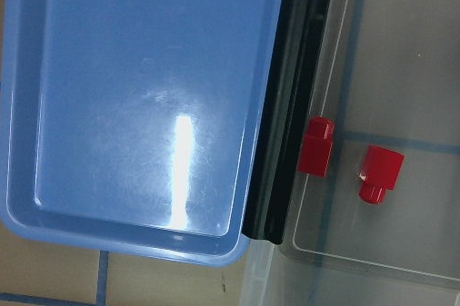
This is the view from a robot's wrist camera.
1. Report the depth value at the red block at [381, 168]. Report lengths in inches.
Approximately 16.6 in.
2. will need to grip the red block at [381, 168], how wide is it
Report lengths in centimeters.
Around 3.7 cm across.
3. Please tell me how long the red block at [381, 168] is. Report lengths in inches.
It's about 2.3 in long.
